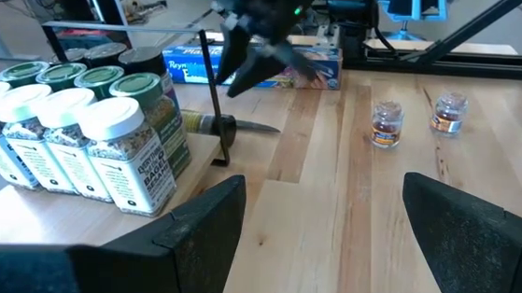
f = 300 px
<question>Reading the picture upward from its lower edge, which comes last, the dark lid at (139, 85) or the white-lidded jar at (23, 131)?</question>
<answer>the dark lid</answer>
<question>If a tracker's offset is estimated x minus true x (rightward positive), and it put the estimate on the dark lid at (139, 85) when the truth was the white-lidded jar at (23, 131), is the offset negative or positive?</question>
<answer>positive</answer>
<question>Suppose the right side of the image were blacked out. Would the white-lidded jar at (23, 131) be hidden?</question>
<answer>no</answer>
